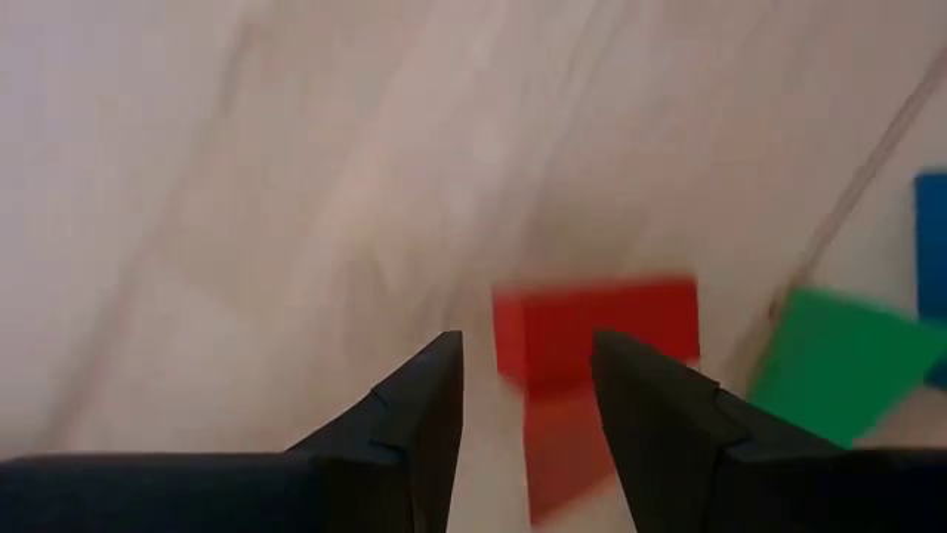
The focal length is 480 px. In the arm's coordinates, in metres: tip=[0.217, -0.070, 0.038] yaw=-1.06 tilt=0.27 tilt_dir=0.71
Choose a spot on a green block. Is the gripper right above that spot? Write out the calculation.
Green block: pixel (845, 363)
Going straight down, the gripper lands at: (518, 333)
Offset right in the picture ≈ 0.093 m
Offset up in the picture ≈ -0.008 m
Picture right, in the arm's axes = (cos(yaw), sin(yaw)) = (cos(-1.06), sin(-1.06)) = (0.489, -0.872)
Picture up, in the arm's axes = (-sin(yaw), cos(yaw)) = (0.872, 0.489)
Move = offset right * picture right + offset up * picture up = 0.093 * (0.489, -0.872) + (-0.008) * (0.872, 0.489) = (0.039, -0.085) m
Goal = tip + move = (0.217, -0.070) + (0.039, -0.085) = (0.256, -0.155) m
Length of the move = sqrt(0.039^2 + (-0.085)^2) = 0.094 m
Lined up (within 0.02 m)? 0.094 >= 0.02, so no
